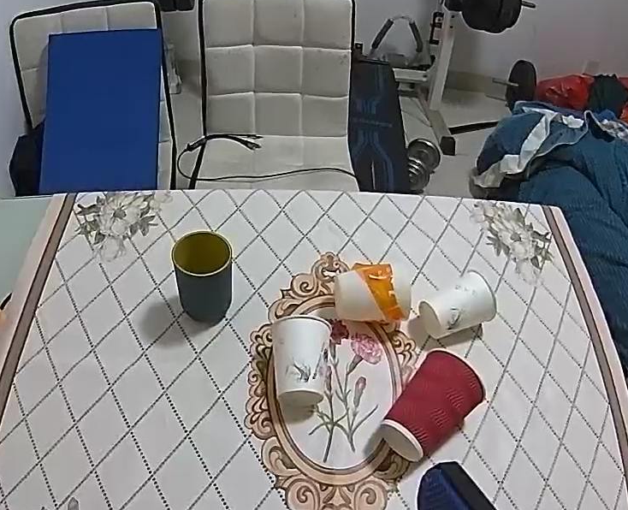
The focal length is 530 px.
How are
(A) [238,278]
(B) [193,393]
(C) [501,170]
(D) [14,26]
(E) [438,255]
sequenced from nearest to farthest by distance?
(B) [193,393]
(A) [238,278]
(E) [438,255]
(D) [14,26]
(C) [501,170]

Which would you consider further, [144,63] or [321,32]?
[321,32]

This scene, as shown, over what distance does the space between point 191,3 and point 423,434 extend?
180.6 centimetres

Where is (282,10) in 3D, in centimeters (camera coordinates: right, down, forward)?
(-5.2, -61.2, 121.9)

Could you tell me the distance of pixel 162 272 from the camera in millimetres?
697

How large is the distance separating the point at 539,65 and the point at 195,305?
2.569 metres

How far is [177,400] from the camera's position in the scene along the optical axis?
1.878 feet

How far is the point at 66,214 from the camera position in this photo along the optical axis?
758mm

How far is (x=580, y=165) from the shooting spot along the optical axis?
1.654m

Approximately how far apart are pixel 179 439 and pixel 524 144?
1631 mm

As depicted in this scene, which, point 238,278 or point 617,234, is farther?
point 617,234

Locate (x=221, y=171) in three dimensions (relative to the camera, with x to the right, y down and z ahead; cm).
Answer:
(-23.1, -21.4, 131.5)

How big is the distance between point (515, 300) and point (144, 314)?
1.722ft

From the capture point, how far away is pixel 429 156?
2033mm

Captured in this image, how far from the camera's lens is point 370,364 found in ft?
2.090

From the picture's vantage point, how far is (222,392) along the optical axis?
588 millimetres

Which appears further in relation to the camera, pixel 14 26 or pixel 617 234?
pixel 617 234

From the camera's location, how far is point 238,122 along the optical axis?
1401 millimetres

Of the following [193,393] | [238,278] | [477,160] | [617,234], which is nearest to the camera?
[193,393]

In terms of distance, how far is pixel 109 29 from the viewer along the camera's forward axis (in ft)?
3.781

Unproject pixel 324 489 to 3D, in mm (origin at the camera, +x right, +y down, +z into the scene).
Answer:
(19, 248, 524)

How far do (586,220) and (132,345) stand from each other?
1.432 m

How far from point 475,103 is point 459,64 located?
209 mm
